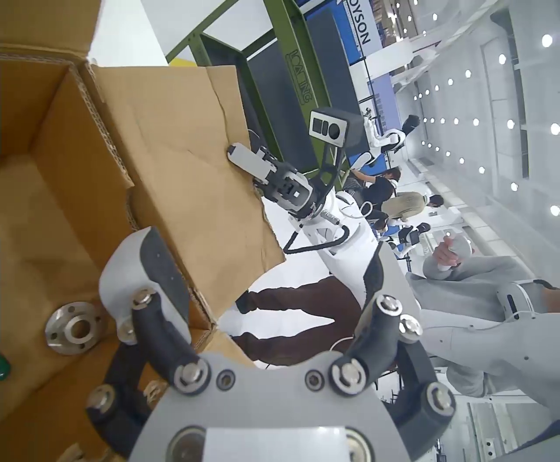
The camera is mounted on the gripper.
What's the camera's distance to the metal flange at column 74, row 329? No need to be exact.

roughly 21 centimeters

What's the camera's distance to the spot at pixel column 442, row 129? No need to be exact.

roughly 540 centimeters

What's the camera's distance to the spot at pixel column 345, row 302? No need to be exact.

roughly 84 centimeters

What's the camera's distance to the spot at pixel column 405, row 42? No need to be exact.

roughly 395 centimeters

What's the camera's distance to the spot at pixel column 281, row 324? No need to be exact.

roughly 157 centimeters

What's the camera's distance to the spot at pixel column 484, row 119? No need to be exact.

roughly 399 centimeters

